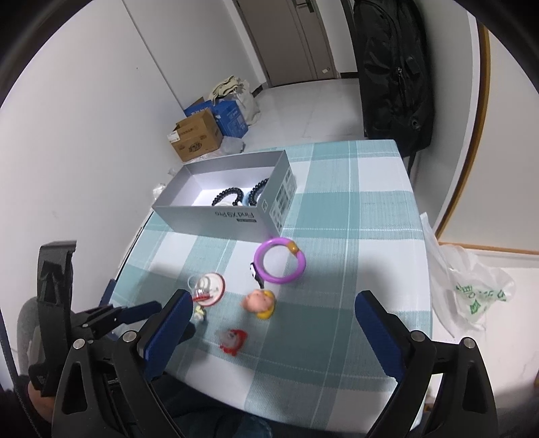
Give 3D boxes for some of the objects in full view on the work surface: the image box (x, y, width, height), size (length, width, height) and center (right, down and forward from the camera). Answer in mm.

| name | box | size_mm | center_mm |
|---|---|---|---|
| yellow toy figurine | [241, 289, 35, 30] | [33, 25, 20] | [-10, 80, 179] |
| purple ring | [253, 237, 53, 47] | [52, 47, 17] | [10, 43, 205] |

